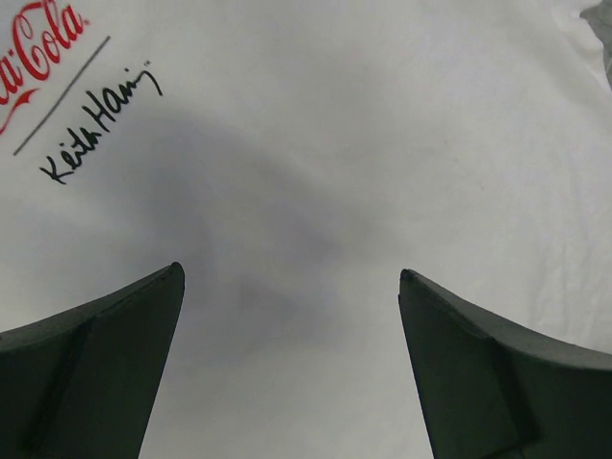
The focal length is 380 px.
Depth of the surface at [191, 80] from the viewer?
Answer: Approximately 6.8 inches
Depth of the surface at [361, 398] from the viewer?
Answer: Approximately 10.4 inches
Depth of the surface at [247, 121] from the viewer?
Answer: Approximately 7.3 inches
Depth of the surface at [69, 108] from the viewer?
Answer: Approximately 6.1 inches
